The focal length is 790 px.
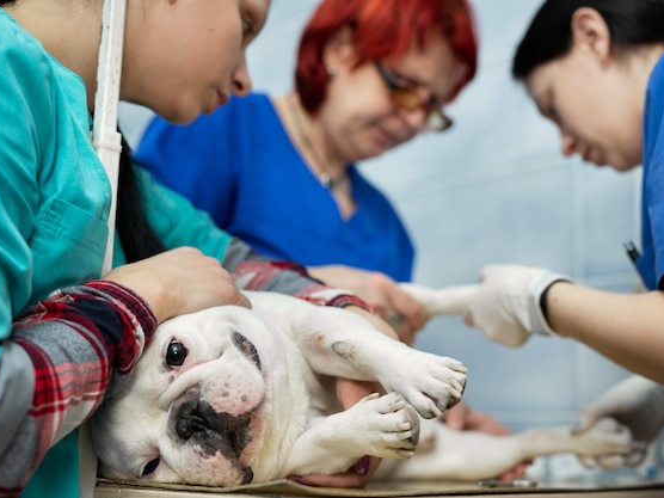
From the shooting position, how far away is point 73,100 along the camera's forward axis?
737mm

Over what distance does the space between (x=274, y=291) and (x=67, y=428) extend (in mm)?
458

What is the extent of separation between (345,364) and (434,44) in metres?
1.00

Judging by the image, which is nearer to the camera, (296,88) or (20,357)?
(20,357)

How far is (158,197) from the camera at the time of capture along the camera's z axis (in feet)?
3.70

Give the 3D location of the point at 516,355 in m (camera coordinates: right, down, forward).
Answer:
(0.43, 0.25, 1.86)

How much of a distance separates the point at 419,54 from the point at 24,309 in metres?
1.17

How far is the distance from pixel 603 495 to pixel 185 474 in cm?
49

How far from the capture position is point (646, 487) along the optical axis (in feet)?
3.28

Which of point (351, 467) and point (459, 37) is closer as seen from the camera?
point (351, 467)

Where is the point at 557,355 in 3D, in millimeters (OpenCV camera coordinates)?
(508, 240, 1791)

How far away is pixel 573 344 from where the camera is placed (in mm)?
1760

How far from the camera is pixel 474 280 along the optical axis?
198 centimetres

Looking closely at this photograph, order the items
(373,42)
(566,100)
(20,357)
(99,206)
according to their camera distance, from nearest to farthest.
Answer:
(20,357) → (99,206) → (566,100) → (373,42)

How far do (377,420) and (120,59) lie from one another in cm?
45

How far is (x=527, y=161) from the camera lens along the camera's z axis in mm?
1923

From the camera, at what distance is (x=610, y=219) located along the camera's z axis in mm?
1751

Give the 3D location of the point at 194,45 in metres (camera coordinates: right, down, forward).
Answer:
(-0.16, -0.23, 0.90)

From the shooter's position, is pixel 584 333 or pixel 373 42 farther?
pixel 373 42

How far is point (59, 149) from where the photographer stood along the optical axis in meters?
0.68

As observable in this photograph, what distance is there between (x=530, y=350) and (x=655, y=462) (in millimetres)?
400

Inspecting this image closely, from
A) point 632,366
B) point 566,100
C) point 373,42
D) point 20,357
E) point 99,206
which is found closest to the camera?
point 20,357

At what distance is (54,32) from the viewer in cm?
81
